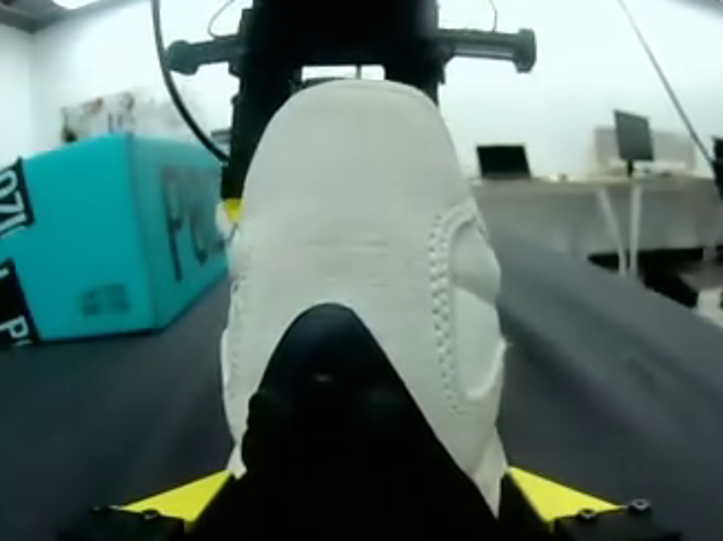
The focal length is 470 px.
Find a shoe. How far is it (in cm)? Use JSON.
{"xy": [362, 220], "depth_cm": 9.1}
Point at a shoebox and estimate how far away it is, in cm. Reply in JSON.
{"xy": [87, 238], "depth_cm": 31.3}
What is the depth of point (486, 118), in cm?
299.9
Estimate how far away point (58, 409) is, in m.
0.22
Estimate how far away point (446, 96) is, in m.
2.95
